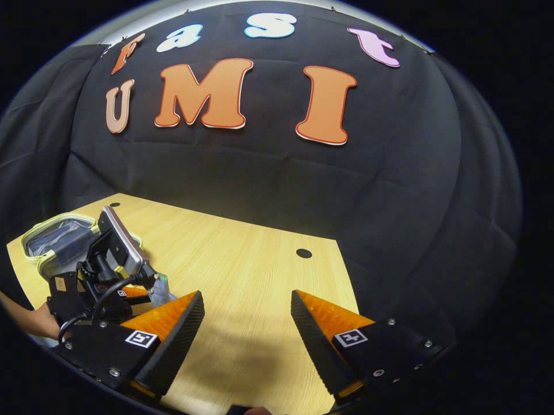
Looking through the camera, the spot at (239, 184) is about 0.60 m away.
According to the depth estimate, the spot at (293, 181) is 0.58 m from the camera.
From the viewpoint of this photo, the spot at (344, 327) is 0.08 m away.
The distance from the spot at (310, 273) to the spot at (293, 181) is 0.32 m.
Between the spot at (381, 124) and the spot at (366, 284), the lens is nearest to the spot at (381, 124).
